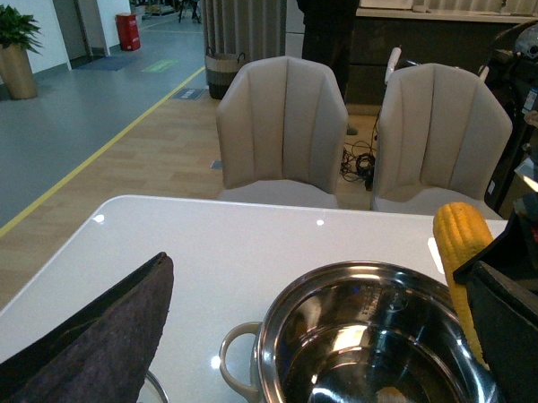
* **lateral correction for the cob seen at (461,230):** Right.
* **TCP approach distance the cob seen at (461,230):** 16.3 centimetres.
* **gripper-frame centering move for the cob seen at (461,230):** Right: 13.7 centimetres; down: 10.5 centimetres.
